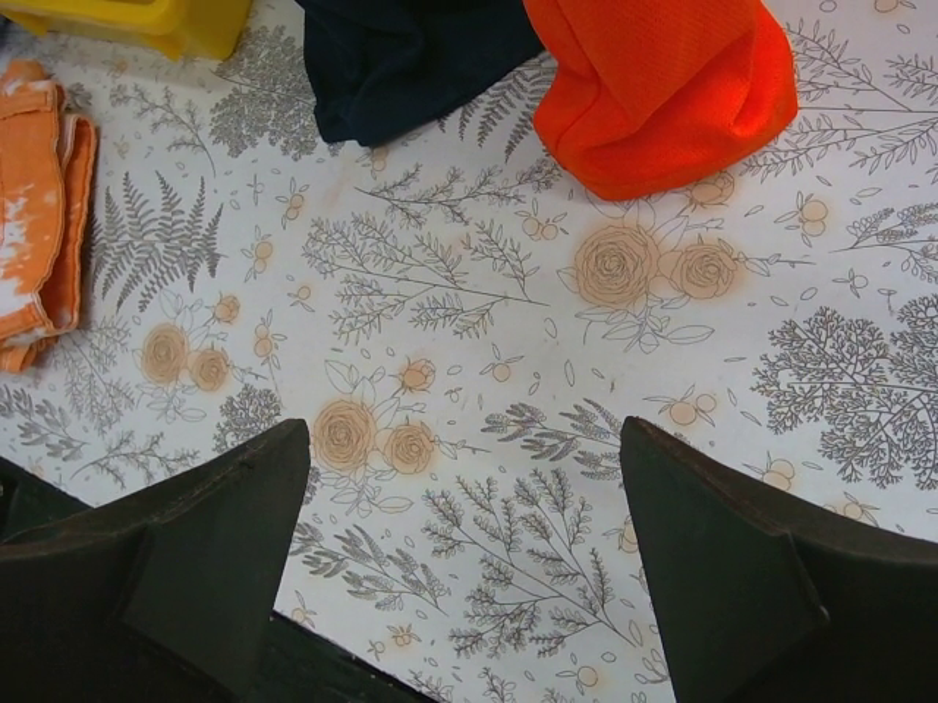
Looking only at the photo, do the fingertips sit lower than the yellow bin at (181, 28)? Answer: Yes.
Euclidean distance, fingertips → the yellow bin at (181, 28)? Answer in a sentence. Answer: I estimate 33.1 cm.
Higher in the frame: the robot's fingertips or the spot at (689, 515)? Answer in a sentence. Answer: In the frame, the robot's fingertips appear higher than the spot at (689, 515).
